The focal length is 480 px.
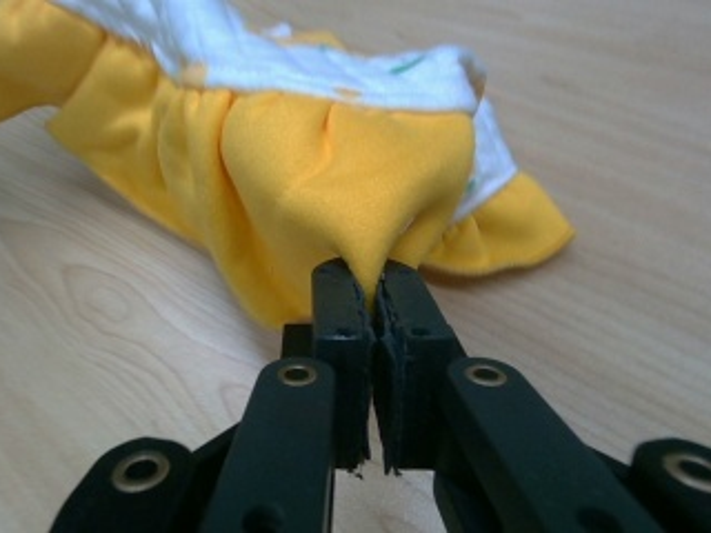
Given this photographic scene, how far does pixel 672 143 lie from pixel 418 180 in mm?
163

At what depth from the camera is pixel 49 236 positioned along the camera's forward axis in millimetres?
212

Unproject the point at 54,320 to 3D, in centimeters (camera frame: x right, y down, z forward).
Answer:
(-12.2, 2.2, 18.5)

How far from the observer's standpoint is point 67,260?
0.668 feet

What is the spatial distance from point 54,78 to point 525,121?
210 mm

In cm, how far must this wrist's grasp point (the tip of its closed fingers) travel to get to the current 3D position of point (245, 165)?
4.7

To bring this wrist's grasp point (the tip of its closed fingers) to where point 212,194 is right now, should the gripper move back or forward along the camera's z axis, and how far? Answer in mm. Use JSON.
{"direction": "forward", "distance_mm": 28}

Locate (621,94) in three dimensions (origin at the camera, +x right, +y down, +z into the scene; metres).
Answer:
(0.129, -0.084, 0.245)

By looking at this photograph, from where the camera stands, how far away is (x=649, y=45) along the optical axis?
26.8 centimetres

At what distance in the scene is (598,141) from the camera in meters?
0.227

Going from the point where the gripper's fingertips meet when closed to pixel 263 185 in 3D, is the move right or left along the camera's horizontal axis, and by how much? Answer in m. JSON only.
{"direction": "left", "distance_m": 0.024}

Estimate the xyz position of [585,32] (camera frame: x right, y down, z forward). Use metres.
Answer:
(0.128, -0.132, 0.280)

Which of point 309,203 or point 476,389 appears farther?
point 309,203

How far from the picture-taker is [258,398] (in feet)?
0.213

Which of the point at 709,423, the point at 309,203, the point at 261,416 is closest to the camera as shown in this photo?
the point at 261,416

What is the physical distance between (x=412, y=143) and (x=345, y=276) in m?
0.048

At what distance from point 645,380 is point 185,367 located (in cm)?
15.4

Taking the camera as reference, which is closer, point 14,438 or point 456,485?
point 456,485

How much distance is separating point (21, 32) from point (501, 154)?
0.193m

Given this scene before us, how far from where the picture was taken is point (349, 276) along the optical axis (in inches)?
3.91

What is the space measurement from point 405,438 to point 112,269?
166 millimetres

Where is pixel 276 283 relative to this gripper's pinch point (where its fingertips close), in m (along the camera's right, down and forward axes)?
(-0.026, -0.003, 0.042)

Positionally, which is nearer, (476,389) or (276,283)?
(476,389)

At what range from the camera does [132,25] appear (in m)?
0.173

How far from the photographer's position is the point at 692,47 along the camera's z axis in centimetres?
26.4

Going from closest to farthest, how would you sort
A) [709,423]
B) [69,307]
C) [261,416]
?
1. [261,416]
2. [709,423]
3. [69,307]

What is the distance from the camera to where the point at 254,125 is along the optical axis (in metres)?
0.127
